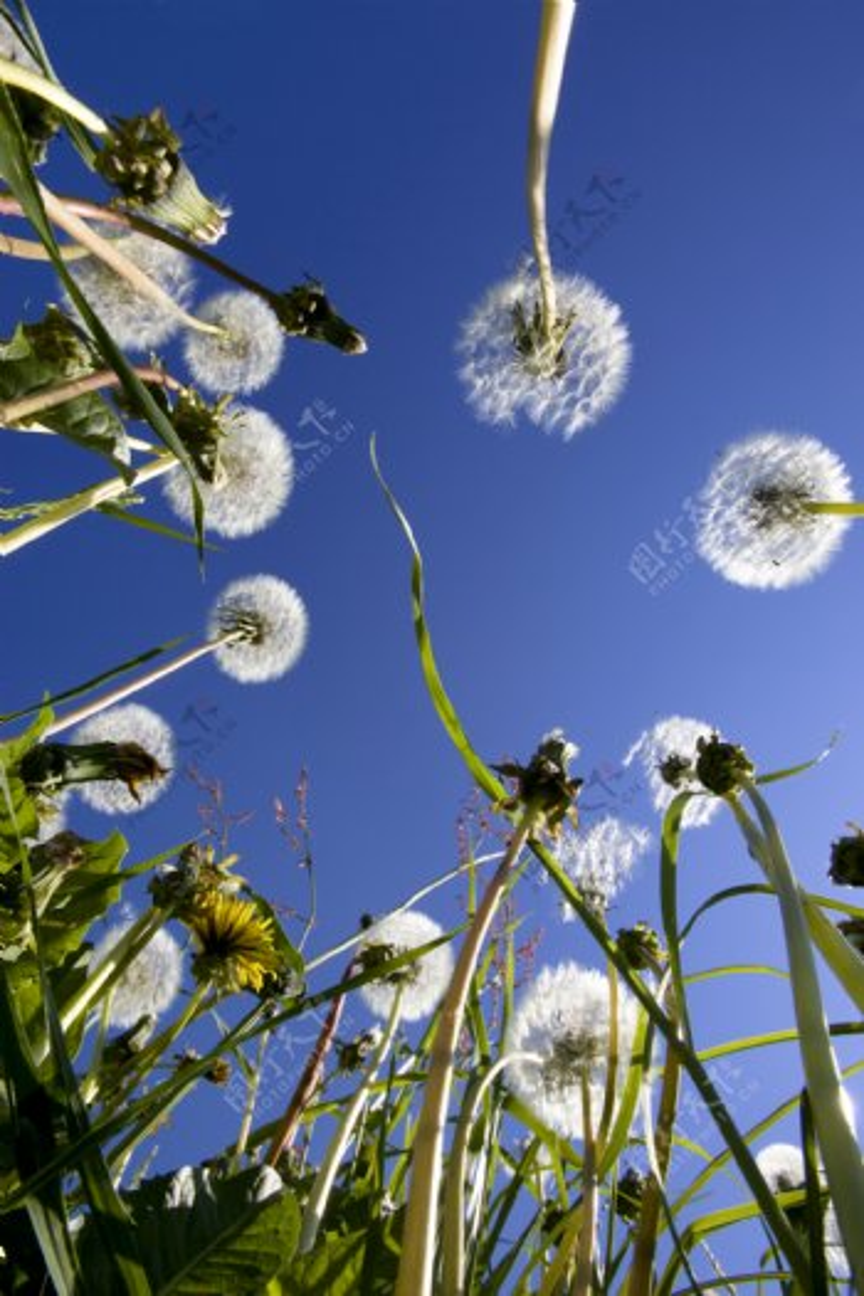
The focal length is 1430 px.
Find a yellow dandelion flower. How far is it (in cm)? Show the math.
Location: (233, 944)
Edges: (208, 899), (257, 991)
Span in pixels = sqrt((257 - 208)^2 + (991 - 899)^2) = 104 px
Real span ≈ 3.0 cm
Depth = focal length * real span / span in pixels = 1430 * 3.0 / 104 = 41.2 cm
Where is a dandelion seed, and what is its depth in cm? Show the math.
Location: (569, 1045)
Edges: (554, 1129), (583, 968)
Span in pixels = sqrt((583 - 554)^2 + (1129 - 968)^2) = 164 px
Real span ≈ 5.0 cm
Depth = focal length * real span / span in pixels = 1430 * 5.0 / 164 = 43.6 cm
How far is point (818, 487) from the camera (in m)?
0.57
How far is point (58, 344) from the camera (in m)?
0.50
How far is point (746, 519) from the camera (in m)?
0.58
